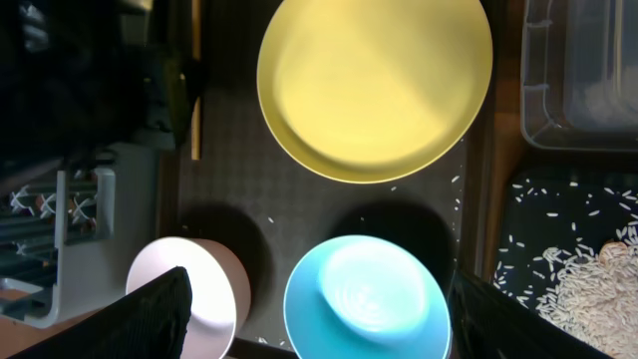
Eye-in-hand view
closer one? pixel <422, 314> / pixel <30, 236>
pixel <422, 314>
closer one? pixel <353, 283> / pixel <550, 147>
pixel <550, 147>
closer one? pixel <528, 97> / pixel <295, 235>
pixel <528, 97>
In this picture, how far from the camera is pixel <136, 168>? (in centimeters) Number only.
31.1
